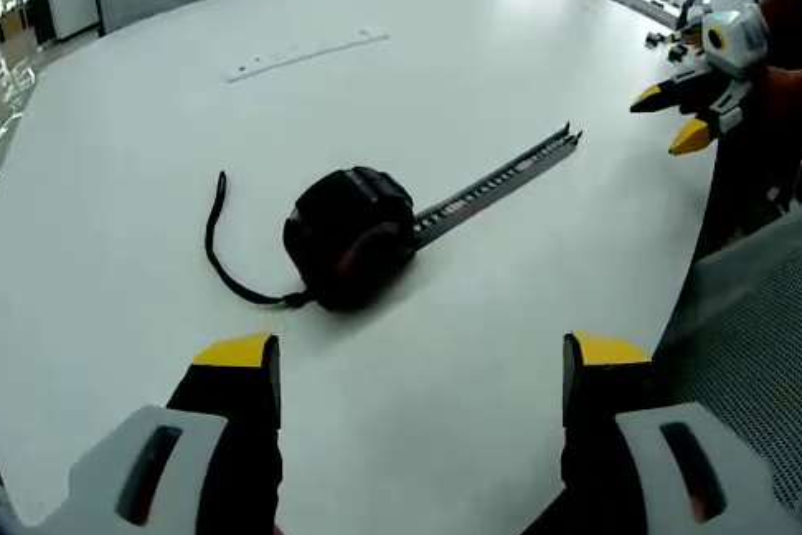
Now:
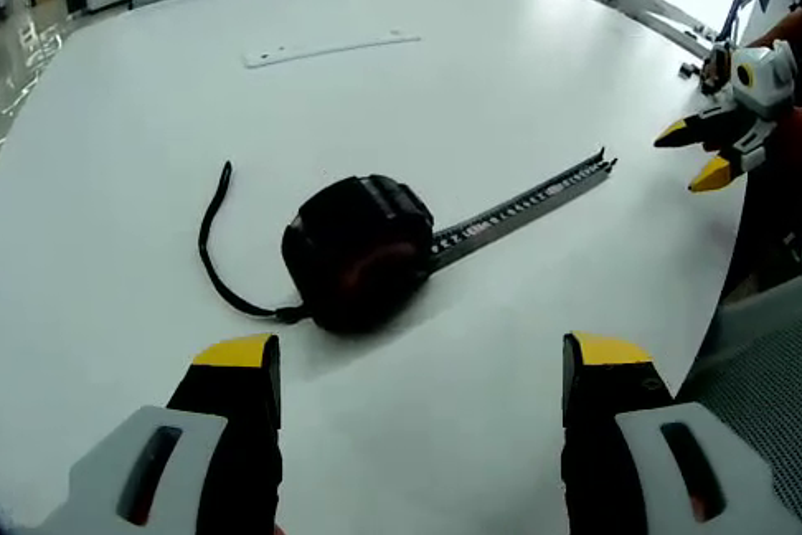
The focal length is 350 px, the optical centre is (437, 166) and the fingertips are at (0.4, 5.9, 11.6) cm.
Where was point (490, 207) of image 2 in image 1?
[465, 186]
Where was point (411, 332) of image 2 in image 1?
[404, 305]
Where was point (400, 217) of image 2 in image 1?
[382, 200]
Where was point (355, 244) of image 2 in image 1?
[346, 231]
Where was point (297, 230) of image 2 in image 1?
[296, 222]
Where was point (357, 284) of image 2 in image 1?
[351, 266]
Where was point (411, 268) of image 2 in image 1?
[399, 245]
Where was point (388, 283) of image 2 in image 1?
[379, 260]
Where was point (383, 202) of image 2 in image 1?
[367, 189]
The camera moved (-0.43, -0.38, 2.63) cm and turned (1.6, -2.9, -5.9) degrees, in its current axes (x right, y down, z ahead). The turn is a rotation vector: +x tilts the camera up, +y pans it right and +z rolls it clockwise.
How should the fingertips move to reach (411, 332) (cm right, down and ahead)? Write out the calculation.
In image 1: (404, 305)
Lens distortion: too large to triangulate
Depth: about 20.6 cm
Right of the camera: about -1.6 cm
Down from the camera: about 10.6 cm
Offset = (right, down, depth) - fingertips = (-1.6, 10.6, 20.6) - (0.4, 5.9, 11.6) = (-2.0, 4.7, 9.0) cm
Is that point where the fingertips would close? no
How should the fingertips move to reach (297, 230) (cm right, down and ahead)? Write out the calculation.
In image 1: (296, 222)
Lens distortion: too large to triangulate
Depth: about 16.0 cm
Right of the camera: about -6.8 cm
Down from the camera: about 3.1 cm
Offset = (right, down, depth) - fingertips = (-6.8, 3.1, 16.0) - (0.4, 5.9, 11.6) = (-7.2, -2.8, 4.4) cm
Is that point where the fingertips would close? no
